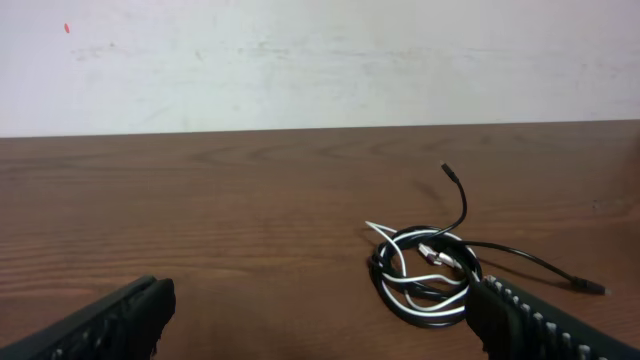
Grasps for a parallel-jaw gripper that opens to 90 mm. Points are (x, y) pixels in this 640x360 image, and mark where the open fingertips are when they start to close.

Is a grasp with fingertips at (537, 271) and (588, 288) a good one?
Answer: No

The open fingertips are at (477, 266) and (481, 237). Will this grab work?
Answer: No

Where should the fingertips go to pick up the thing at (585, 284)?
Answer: [[559, 263], [565, 297]]

